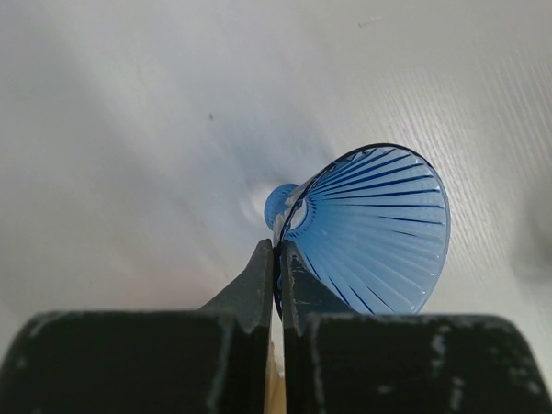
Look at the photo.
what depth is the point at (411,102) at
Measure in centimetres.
It's about 21.8 centimetres away.
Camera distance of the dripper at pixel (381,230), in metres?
0.184 metres, roughly.
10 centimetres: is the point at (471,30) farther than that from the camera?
yes
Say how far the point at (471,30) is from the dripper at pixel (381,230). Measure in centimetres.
Straight line: 13.7 centimetres.
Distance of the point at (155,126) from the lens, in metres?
That's 0.213 metres.
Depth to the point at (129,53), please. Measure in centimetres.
Close to 20.3 centimetres.
